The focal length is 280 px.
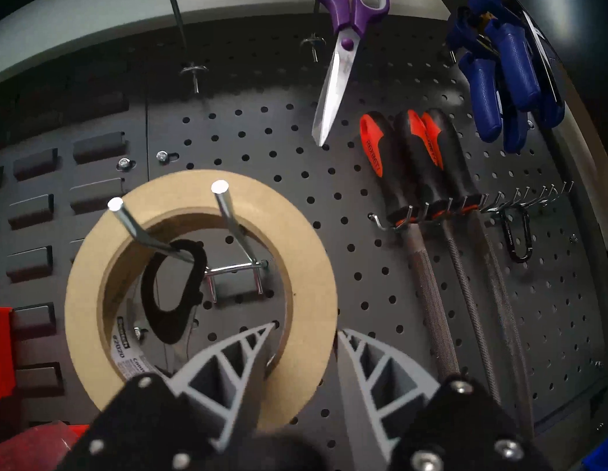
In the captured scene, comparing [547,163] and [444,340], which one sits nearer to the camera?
[444,340]

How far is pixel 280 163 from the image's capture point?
0.26 metres

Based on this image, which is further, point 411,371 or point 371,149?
point 371,149

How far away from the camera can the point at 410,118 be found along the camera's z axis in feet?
0.84

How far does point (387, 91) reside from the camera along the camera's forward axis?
0.30 meters

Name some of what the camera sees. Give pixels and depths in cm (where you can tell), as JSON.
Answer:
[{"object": "dark grey perforated metal pegboard", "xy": [378, 249], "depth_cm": 24.7}, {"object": "small scissors", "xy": [171, 290], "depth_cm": 22.0}, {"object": "two-pronged metal wire hook", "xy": [224, 203]}, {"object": "slim cream masking tape roll", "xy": [201, 298]}]

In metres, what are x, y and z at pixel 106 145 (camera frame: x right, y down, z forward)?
(-0.185, -0.087, 0.247)

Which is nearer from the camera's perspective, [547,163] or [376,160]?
[376,160]

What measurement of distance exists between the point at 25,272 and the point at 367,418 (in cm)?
29.9

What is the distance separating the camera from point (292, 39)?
0.31 m

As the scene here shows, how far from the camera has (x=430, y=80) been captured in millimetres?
312

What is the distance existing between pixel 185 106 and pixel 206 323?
0.677ft

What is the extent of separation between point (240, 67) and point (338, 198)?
175 mm

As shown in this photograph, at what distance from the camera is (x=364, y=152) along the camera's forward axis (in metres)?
0.27

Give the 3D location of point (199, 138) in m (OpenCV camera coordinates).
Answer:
(-0.097, -0.092, 0.259)

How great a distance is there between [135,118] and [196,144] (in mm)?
70

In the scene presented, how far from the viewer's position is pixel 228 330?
0.22 meters

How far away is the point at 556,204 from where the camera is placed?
11.34 inches
